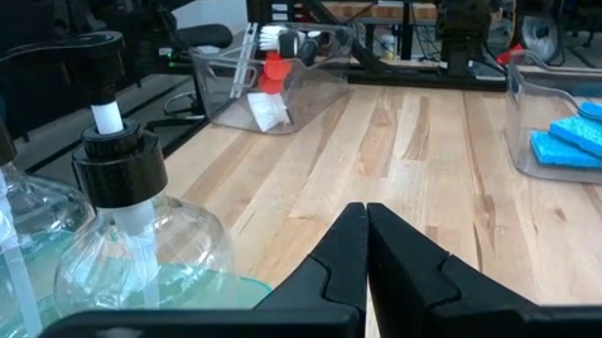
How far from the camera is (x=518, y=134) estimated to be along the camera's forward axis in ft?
1.597

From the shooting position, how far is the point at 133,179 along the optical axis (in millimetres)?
187

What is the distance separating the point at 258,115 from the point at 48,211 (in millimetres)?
361

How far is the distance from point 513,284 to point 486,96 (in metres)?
0.442

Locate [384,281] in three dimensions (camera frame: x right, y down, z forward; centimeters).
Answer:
(1.7, 2.3, 8.4)

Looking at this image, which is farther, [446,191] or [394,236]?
[446,191]

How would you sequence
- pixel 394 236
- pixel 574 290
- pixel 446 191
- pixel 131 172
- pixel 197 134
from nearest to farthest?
pixel 394 236 < pixel 131 172 < pixel 574 290 < pixel 446 191 < pixel 197 134

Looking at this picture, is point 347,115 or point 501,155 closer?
point 501,155

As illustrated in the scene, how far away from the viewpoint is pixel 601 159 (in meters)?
0.414

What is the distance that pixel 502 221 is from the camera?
372mm

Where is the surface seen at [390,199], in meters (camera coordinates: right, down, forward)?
(0.092, 0.031, 0.415)

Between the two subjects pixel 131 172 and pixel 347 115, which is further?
pixel 347 115

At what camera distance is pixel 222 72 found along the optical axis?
0.584 metres

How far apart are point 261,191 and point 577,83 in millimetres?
591

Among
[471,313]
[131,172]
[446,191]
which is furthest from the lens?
[446,191]

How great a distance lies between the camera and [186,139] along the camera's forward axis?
570 millimetres

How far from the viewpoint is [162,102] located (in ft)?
2.484

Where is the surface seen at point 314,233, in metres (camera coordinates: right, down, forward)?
(0.014, 0.059, 0.376)

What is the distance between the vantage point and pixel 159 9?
31.66 inches

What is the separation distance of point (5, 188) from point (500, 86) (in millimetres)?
692

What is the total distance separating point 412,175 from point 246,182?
0.185 metres

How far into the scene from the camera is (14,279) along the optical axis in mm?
207

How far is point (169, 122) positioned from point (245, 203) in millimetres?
284
